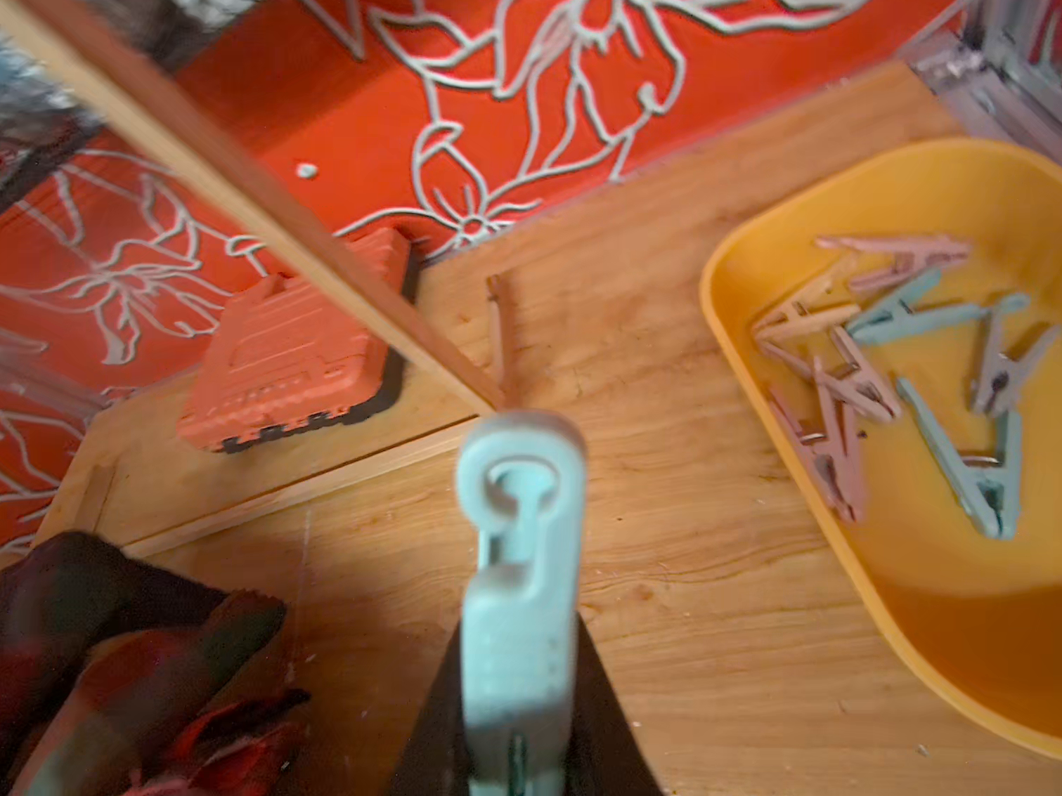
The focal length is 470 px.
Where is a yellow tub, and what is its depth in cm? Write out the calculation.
Pixel: (1030, 615)
Endpoints: (954, 137), (954, 708)
Size in pixels = 708 − 137 = 571 px
Real size ≈ 25.0 cm
Depth = focal length × real size / size in pixels = 470 × 25.0 / 571 = 20.6 cm
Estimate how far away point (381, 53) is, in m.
0.395
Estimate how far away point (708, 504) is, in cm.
28.2
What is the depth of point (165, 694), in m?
0.259
